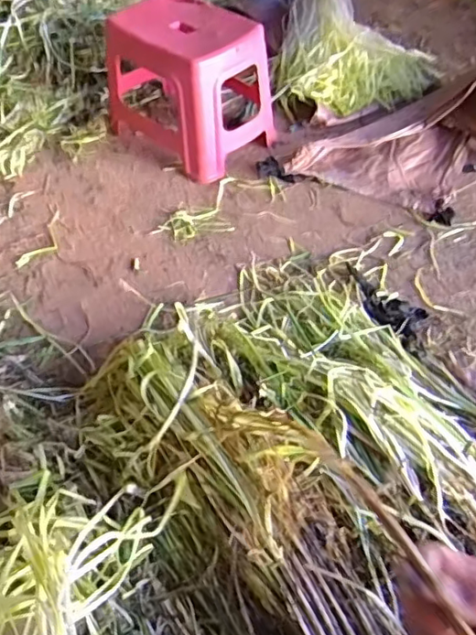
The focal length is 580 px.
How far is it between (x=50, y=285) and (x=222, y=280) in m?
0.323

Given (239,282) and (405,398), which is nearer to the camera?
(405,398)

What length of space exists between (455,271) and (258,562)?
28.08 inches

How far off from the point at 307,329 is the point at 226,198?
0.416 metres

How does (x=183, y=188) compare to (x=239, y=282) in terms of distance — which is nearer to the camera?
(x=239, y=282)

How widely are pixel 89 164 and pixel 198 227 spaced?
1.057 ft

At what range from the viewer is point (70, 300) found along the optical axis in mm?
1059

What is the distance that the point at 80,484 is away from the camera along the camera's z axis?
0.772 metres

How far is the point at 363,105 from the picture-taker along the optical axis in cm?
139.8

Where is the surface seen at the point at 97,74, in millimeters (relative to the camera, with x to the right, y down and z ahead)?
(-343, -592, 1420)

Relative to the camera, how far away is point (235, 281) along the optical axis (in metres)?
1.089

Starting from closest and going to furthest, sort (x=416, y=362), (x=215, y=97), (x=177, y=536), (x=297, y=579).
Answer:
1. (x=297, y=579)
2. (x=177, y=536)
3. (x=416, y=362)
4. (x=215, y=97)

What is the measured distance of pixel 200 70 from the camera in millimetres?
1110

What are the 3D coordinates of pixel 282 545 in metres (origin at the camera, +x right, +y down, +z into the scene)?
(0.050, 0.255, 0.641)

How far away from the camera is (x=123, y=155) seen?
52.07 inches

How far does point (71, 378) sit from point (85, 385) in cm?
3.6

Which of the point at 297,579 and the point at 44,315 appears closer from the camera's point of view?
the point at 297,579

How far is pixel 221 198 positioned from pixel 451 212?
18.83 inches

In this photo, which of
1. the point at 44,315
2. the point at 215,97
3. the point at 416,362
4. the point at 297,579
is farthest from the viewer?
the point at 215,97

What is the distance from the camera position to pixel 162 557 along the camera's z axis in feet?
2.262

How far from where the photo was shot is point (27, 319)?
3.370 ft

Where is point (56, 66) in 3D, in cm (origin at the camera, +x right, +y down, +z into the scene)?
(-42.8, -59.1, 137.0)

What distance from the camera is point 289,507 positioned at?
658 mm
